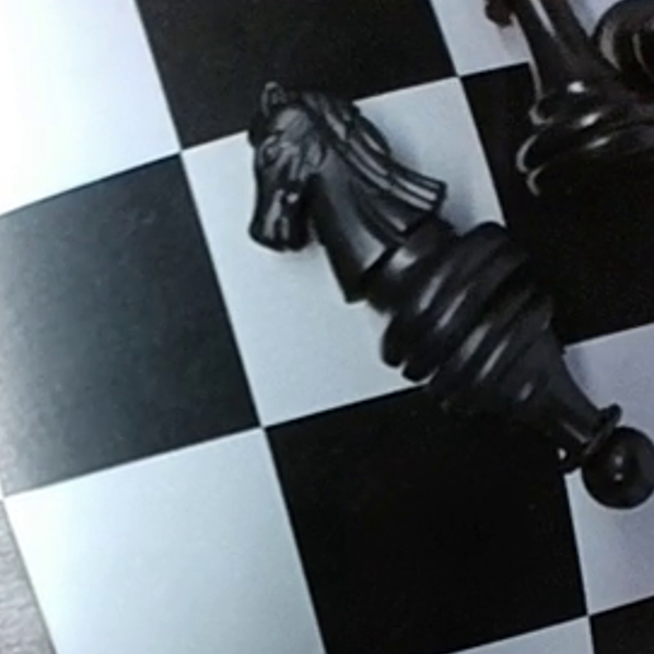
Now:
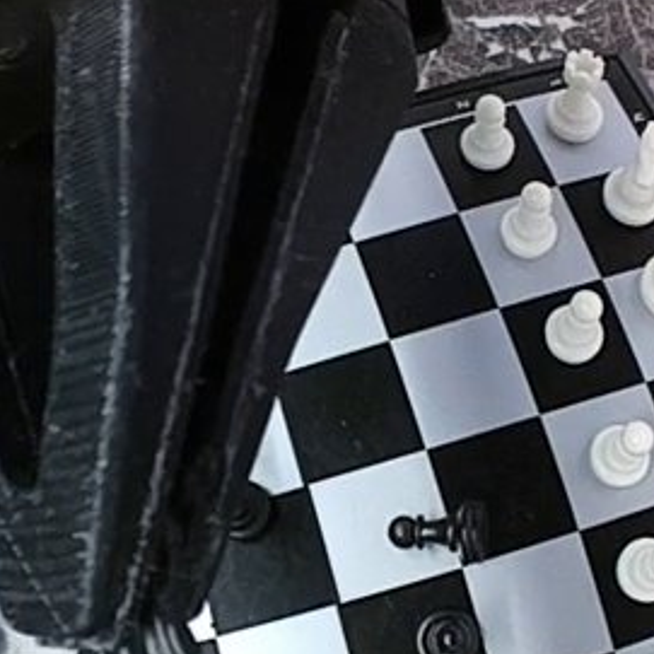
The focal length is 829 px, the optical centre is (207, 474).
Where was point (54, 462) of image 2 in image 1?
moved
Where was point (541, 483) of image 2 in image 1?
out of view
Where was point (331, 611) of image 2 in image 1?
out of view
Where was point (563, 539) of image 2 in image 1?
out of view
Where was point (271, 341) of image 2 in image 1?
moved
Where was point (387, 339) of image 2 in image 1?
out of view
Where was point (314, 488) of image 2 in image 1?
out of view
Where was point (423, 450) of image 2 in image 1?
out of view
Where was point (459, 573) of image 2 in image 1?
out of view
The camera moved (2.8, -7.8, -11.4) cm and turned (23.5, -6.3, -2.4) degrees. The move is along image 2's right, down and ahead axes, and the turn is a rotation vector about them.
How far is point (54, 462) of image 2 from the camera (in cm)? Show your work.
Match in image 1: it moved, so can't triangulate
Depth by eye ≈ 7.9 cm
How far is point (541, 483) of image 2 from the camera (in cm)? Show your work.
Match in image 1: out of view, so can't triangulate
Depth by eye ≈ 19.8 cm
